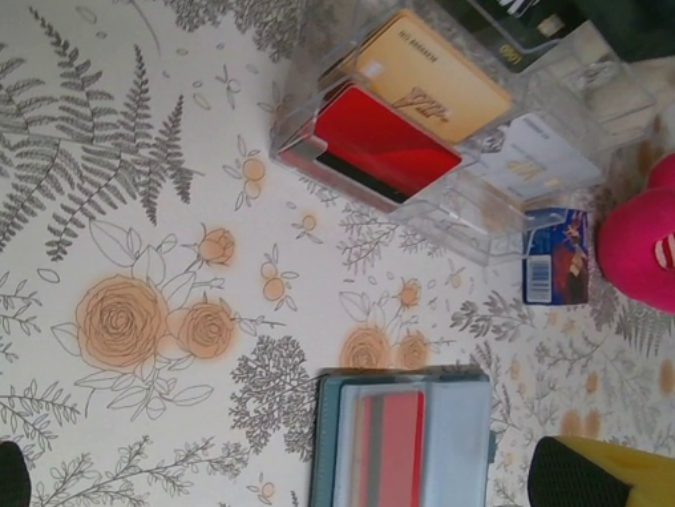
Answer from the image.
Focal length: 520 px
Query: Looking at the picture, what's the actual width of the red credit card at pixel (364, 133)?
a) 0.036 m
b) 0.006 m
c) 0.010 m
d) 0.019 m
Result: a
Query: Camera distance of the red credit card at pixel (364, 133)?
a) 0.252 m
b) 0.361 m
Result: a
